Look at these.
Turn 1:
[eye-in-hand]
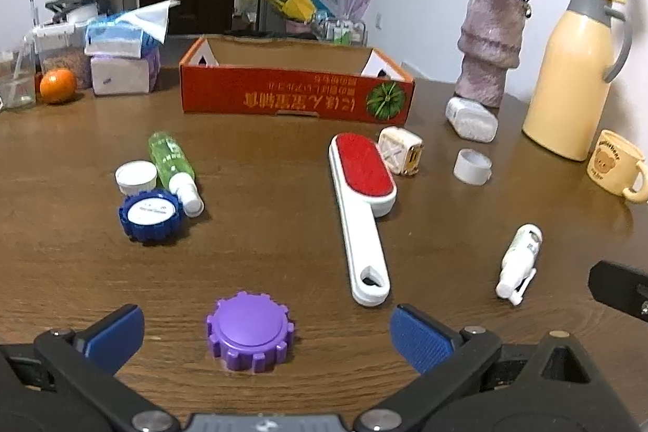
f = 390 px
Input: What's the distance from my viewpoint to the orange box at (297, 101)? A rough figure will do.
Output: Around 51 cm
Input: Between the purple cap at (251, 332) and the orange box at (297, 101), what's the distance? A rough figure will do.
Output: Around 37 cm
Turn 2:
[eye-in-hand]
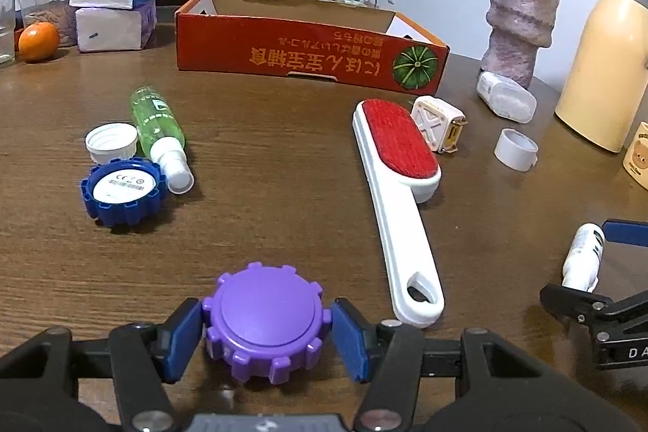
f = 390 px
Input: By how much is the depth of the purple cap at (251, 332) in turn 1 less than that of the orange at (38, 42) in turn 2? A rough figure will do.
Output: 21 cm
